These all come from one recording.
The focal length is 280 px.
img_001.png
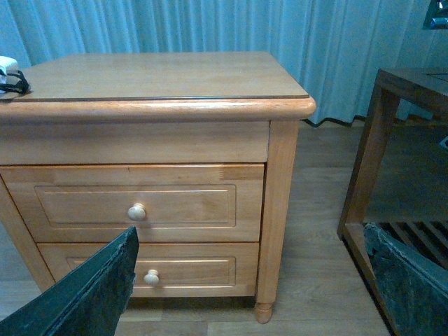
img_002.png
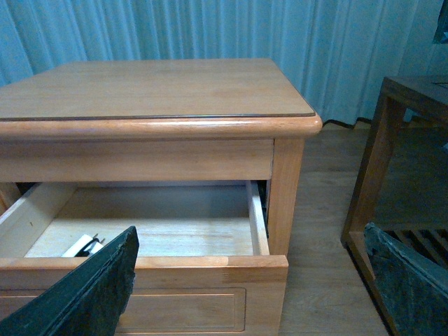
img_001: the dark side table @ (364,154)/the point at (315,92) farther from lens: the point at (315,92)
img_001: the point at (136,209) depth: 41.9 cm
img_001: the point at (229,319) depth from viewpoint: 62.7 cm
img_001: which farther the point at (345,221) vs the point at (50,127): the point at (345,221)
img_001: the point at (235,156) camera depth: 38.6 cm
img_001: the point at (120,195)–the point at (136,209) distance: 3.3 cm
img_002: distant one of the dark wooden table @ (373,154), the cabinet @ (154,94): the dark wooden table
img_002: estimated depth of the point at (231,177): 37.9 cm
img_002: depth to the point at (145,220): 45.9 cm
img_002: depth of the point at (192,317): 29.1 cm
